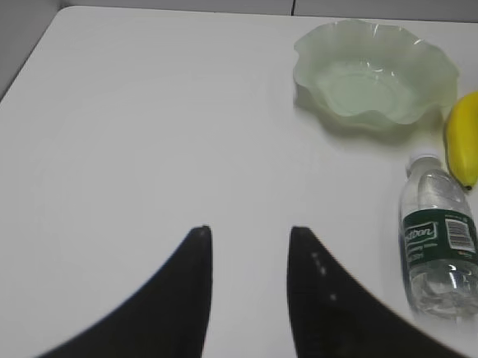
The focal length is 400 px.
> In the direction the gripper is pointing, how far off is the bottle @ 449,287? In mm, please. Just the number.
164
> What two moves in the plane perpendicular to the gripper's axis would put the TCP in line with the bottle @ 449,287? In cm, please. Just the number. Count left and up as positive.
(-16.4, -14.9)
